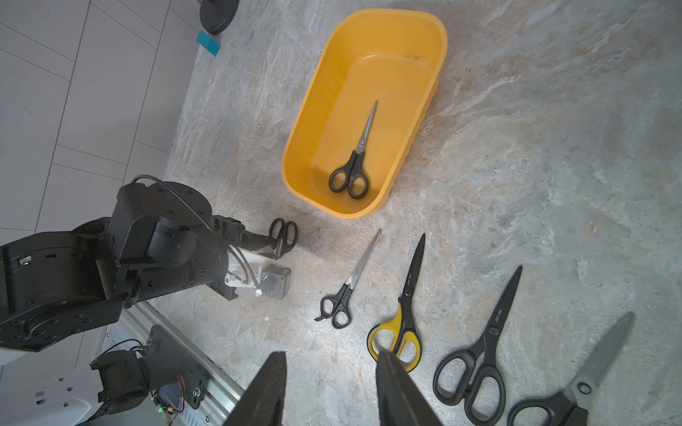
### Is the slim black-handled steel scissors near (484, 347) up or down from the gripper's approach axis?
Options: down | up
down

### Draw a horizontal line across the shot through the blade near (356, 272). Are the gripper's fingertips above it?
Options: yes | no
no

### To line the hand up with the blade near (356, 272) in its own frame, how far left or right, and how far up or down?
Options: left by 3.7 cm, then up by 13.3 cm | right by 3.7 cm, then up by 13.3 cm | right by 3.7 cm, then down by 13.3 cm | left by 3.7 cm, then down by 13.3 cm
right by 3.7 cm, then down by 13.3 cm

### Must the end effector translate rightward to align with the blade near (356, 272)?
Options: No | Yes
Yes

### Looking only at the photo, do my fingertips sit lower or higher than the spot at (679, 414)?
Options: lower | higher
higher

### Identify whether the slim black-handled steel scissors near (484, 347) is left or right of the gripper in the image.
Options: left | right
right

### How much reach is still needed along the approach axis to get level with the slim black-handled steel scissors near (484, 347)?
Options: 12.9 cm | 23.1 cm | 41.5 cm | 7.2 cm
12.9 cm

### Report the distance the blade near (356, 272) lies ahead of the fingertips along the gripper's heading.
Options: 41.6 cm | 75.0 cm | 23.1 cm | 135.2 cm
23.1 cm

